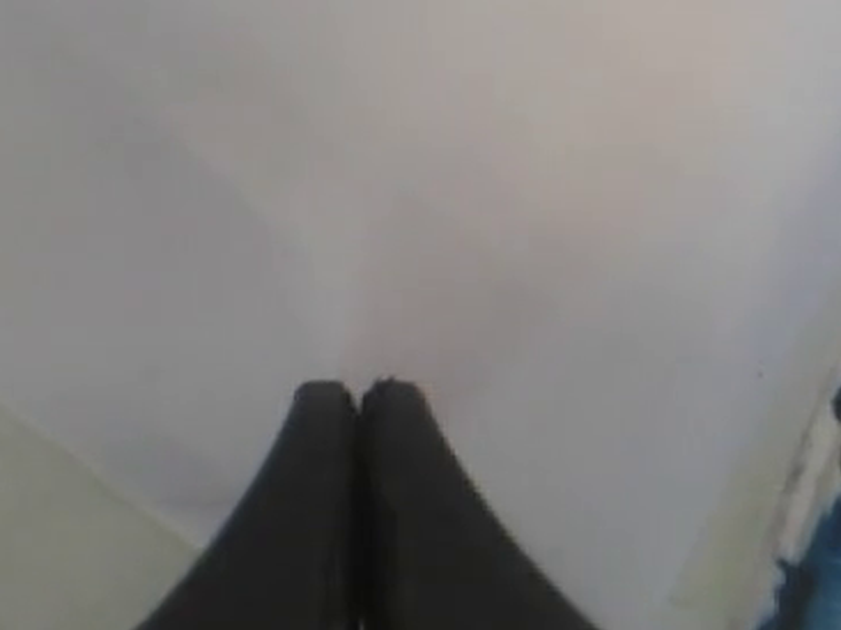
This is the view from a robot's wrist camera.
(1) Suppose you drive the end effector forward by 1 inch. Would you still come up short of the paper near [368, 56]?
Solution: Yep
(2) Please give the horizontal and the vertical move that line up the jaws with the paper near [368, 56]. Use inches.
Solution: Right 0.1 inches, up 1.4 inches
